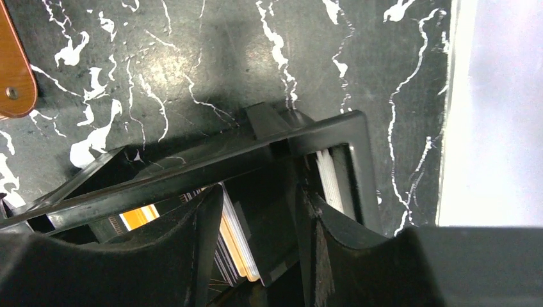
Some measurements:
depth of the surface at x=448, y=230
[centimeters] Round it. I'd say 3 centimeters.
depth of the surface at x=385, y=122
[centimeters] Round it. I'd say 19 centimeters.
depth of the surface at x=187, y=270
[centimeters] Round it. I'd say 9 centimeters.
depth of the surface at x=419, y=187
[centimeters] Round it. I'd say 21 centimeters.
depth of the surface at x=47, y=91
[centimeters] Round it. I'd say 15 centimeters.
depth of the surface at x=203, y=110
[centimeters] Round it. I'd say 17 centimeters.
